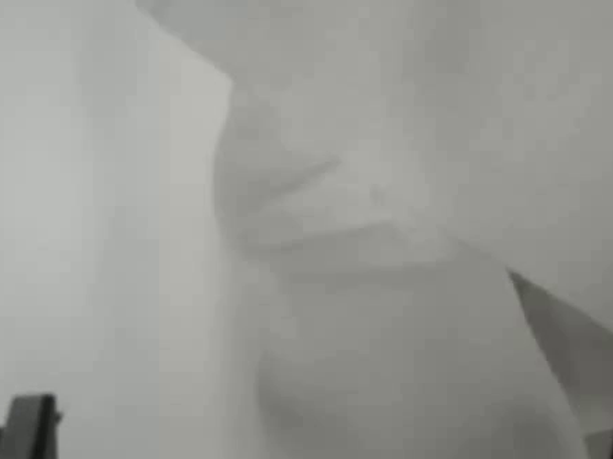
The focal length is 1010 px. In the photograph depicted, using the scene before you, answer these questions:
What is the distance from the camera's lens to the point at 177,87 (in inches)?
10.12

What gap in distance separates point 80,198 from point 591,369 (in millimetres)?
129

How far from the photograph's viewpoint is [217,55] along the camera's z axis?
0.252 metres

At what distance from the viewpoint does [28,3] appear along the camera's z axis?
26.0 cm

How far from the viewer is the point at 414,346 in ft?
0.776

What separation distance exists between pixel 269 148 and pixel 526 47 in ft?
0.209

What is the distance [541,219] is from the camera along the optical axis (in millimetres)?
219

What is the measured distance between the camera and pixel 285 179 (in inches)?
9.76

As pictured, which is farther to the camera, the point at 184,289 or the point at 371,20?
the point at 184,289

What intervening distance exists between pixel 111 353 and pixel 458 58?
0.368ft

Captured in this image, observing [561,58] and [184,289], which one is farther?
[184,289]

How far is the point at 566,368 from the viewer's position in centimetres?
23.6

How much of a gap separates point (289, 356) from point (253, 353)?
0.50 inches

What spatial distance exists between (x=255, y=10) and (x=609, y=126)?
8.6 cm

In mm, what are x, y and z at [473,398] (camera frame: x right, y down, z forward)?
(37, 38, 233)

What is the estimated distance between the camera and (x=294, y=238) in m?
0.247

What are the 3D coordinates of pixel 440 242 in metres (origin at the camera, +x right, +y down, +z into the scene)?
(0.029, 0.003, 0.234)

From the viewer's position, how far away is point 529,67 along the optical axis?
21.8 centimetres

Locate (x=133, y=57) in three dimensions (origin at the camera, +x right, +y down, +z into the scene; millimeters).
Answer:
(-44, -44, 258)

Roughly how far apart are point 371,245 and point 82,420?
0.091m
